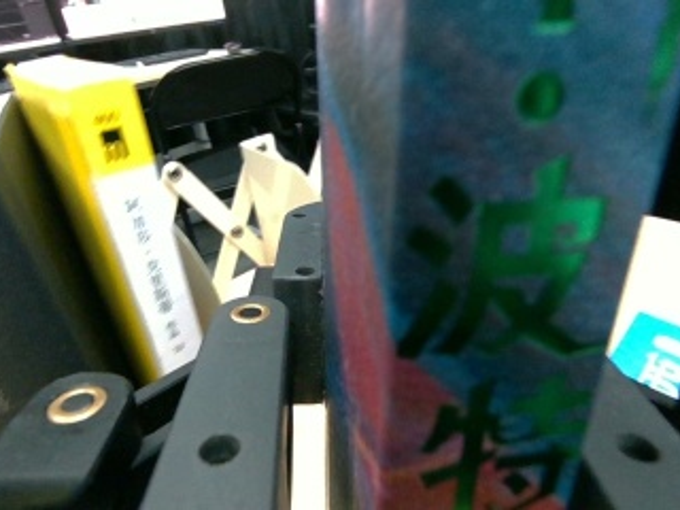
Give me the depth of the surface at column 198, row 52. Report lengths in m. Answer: approx. 1.765 m
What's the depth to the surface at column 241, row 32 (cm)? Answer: approx. 245.7 cm
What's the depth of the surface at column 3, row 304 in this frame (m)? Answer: approx. 0.099 m
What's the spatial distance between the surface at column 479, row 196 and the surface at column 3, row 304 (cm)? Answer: approx. 10.7 cm
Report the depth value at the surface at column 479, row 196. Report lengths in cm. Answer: approx. 3.6 cm
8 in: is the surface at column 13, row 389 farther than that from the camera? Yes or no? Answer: no
